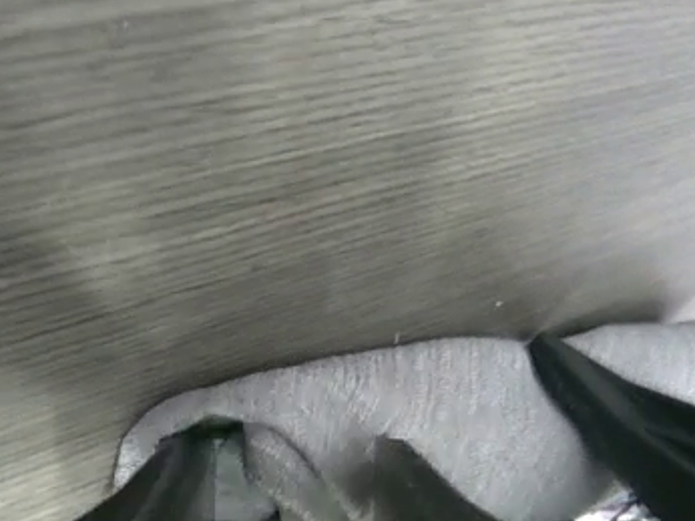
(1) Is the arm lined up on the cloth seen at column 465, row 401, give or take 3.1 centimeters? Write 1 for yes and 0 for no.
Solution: 0
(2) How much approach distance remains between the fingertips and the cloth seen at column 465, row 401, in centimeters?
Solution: The cloth seen at column 465, row 401 is 2.9 centimeters ahead.
